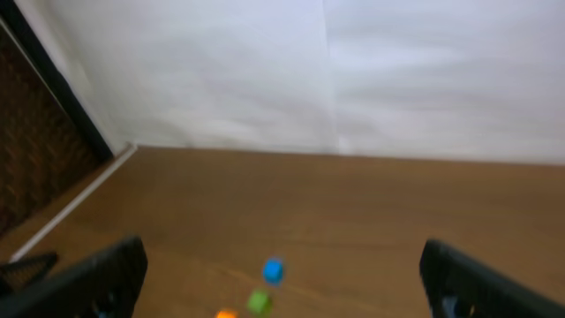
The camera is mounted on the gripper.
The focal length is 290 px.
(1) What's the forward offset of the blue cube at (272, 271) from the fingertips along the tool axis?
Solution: ~27.6 cm.
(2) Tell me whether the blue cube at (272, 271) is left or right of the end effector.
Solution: Left.
